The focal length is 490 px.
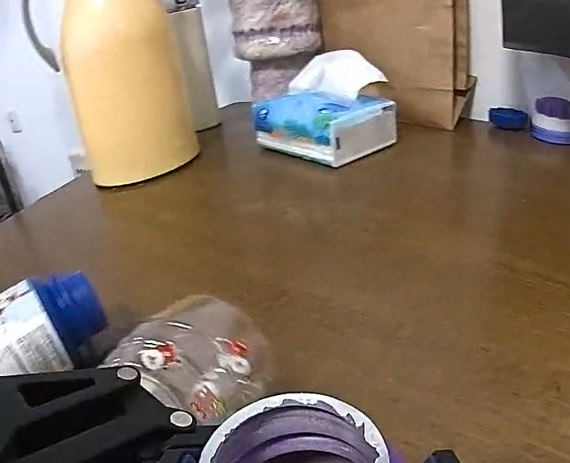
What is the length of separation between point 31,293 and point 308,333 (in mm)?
163

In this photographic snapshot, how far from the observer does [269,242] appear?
1.232 feet

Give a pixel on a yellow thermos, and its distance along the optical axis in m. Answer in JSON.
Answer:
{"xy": [127, 65], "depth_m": 0.495}

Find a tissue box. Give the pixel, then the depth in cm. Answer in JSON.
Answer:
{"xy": [325, 124], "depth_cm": 47.7}

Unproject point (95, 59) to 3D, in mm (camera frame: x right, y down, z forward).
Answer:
(-205, -196, 482)

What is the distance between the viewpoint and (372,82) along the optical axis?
49.6 cm

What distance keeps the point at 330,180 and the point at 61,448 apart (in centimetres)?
38.6

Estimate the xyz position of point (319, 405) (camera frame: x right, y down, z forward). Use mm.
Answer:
(8, 41, 111)

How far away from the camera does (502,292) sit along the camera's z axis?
285mm

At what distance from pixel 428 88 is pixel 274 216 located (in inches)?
11.75

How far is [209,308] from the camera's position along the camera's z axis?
0.216 m

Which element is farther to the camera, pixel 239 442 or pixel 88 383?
pixel 88 383

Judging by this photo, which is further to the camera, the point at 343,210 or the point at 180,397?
the point at 343,210

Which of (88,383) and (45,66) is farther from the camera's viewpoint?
(45,66)

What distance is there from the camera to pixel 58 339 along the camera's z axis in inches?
9.75

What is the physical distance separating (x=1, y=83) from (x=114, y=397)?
1702mm

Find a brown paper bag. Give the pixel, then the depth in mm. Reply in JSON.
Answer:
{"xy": [396, 25], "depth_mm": 573}

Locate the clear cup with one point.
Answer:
[198,361]

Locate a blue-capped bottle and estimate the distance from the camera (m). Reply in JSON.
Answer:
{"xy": [32, 325], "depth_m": 0.239}

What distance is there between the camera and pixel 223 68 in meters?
0.806

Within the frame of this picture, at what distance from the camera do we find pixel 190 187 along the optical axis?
50.5 cm

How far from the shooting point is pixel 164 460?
0.343 feet
